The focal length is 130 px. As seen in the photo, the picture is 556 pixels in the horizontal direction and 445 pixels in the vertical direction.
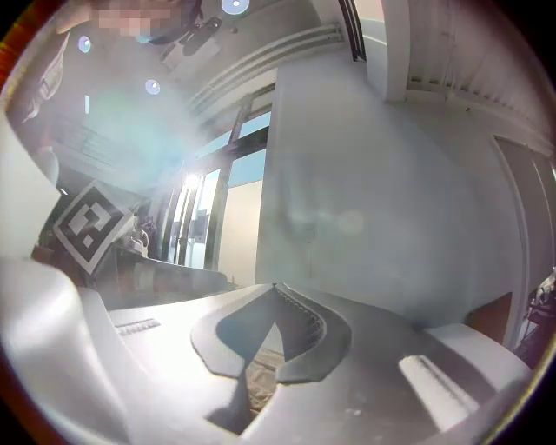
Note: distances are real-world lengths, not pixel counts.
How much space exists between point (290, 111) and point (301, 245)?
51.83 inches

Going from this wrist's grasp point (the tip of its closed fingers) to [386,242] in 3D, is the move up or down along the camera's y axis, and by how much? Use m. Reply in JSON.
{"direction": "down", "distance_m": 0.067}

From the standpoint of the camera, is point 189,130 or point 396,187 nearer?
point 396,187

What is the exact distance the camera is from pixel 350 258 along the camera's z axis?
2.147 feet

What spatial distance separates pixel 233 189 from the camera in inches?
64.72

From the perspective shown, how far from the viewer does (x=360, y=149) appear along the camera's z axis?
0.74 metres

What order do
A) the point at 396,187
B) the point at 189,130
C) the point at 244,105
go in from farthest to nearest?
1. the point at 189,130
2. the point at 244,105
3. the point at 396,187

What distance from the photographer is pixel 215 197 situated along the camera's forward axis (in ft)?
5.54

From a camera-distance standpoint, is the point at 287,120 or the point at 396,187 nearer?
the point at 396,187

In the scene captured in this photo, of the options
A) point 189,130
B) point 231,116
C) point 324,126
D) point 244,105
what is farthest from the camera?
point 189,130

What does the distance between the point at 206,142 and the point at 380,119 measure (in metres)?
3.10

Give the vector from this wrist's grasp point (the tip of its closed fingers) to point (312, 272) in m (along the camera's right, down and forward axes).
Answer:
(0.211, 0.254, 0.625)

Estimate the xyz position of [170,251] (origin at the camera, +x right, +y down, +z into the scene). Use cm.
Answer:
(-203.7, 58.7, 204.8)

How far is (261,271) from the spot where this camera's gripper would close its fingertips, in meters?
0.82

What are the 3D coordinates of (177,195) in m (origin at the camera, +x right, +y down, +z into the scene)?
(-2.090, -0.517, 2.319)

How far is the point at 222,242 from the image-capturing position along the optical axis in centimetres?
152.0

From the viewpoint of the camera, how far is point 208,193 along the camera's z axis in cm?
185.9

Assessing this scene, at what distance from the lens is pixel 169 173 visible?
283.6cm

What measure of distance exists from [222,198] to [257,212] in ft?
2.17

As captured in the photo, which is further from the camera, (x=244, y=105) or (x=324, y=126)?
(x=244, y=105)

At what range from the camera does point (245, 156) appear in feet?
5.59

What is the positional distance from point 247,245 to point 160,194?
319.7cm

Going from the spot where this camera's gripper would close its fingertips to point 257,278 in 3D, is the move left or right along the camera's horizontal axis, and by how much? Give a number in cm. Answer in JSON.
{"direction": "left", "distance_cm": 13.4}

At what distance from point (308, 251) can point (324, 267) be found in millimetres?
131

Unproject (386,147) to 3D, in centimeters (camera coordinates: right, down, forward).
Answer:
(73.0, -49.5, 66.3)

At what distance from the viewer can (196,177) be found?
2.10m

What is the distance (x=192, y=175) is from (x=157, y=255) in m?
1.97
